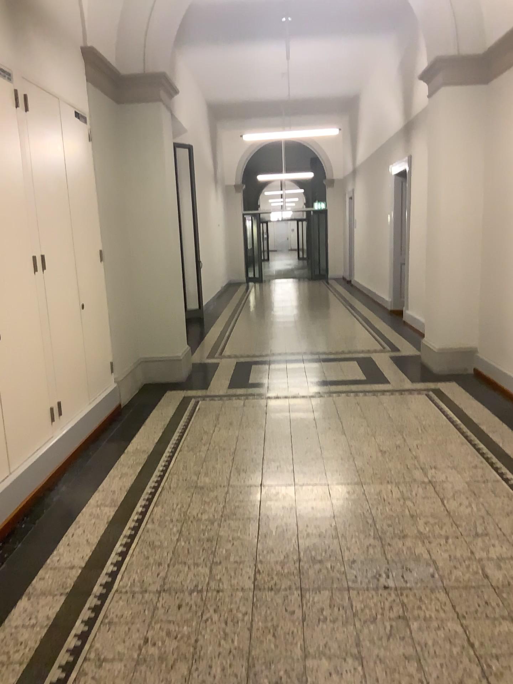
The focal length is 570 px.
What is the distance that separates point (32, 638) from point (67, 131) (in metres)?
3.31

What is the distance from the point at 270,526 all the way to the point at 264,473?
679 mm

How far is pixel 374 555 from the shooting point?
8.80ft

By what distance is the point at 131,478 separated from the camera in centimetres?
364

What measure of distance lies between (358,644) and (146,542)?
1.20m

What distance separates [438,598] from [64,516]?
2.01m

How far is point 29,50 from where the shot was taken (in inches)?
138

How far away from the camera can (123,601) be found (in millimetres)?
2408

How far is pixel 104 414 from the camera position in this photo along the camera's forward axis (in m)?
4.86

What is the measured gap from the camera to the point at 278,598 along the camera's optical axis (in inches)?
94.0

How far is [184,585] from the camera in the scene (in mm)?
2502

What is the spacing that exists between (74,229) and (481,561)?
3.42 metres

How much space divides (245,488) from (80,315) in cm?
191

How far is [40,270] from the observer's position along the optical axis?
11.8 feet

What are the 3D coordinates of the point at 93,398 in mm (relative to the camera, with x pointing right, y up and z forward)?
(-1315, -517, 4613)

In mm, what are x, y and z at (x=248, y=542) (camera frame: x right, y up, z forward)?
(-34, -1038, 2836)

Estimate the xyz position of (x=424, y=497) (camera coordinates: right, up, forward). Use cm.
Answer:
(97, -93, 325)

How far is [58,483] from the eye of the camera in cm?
361
